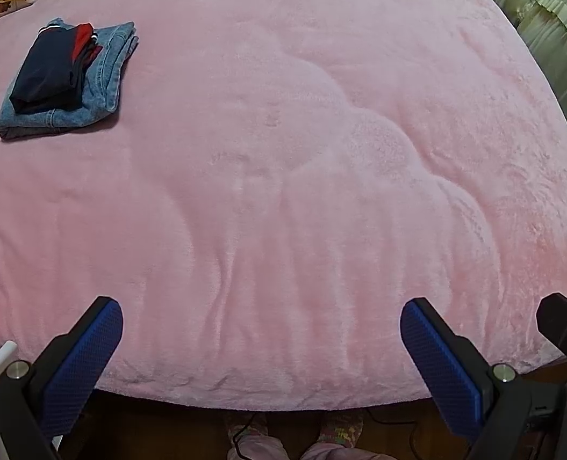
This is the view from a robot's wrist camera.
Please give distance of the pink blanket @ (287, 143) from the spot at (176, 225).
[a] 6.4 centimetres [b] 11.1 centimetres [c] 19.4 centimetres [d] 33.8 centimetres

c

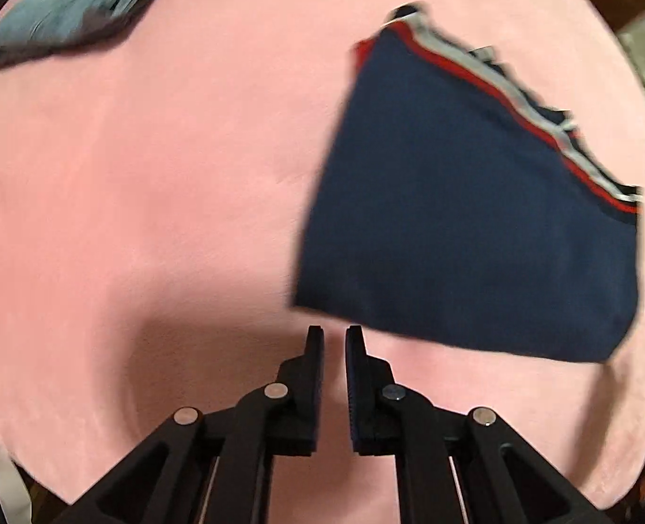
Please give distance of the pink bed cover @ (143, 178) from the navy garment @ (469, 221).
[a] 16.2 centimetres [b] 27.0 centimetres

a

